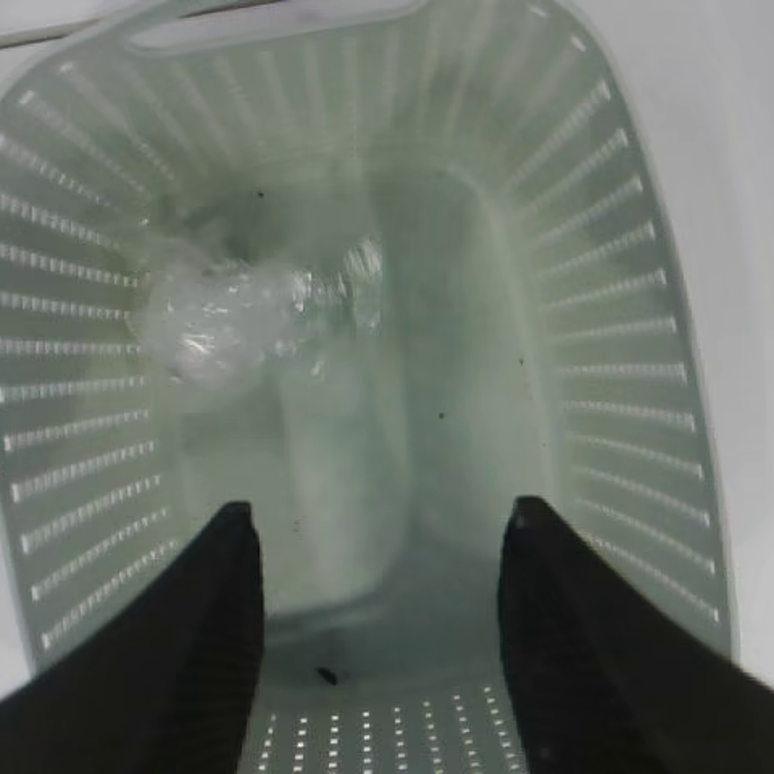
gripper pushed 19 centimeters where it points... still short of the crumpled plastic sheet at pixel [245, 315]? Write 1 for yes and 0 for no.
0
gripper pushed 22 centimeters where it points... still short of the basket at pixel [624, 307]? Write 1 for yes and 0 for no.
0
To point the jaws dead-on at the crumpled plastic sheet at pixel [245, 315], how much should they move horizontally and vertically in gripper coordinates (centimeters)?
Go 4.1 centimeters left and 2.3 centimeters down.
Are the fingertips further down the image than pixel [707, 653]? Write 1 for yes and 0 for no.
0.
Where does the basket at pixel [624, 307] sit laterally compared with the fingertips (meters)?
My estimate is 0.069 meters right.
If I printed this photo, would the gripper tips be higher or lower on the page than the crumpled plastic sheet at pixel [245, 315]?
The gripper tips are lower in the photo.
